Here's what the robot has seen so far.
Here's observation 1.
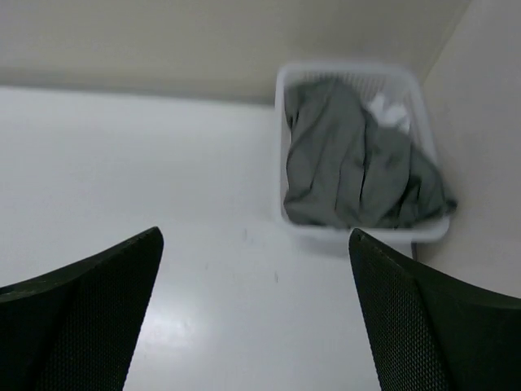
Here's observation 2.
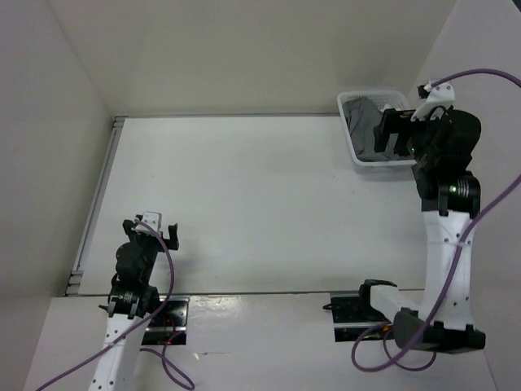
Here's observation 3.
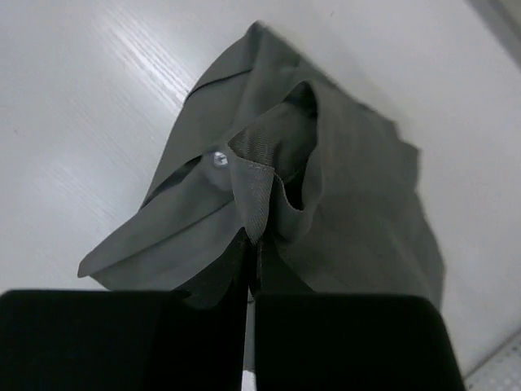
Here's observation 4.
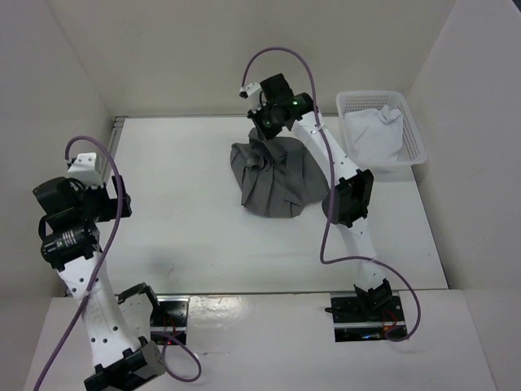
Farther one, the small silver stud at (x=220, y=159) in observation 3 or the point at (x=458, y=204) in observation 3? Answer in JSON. {"answer": "point at (x=458, y=204) in observation 3"}
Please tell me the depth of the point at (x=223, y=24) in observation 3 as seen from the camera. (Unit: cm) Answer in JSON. {"answer_cm": 30.7}
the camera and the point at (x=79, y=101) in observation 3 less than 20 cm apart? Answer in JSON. {"answer": false}
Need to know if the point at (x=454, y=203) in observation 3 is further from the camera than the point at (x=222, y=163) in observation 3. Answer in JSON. {"answer": true}
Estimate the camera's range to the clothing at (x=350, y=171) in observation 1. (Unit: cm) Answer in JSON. {"answer_cm": 54.2}
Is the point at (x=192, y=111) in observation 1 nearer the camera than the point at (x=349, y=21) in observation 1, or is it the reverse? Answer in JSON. {"answer": "point at (x=349, y=21) in observation 1"}
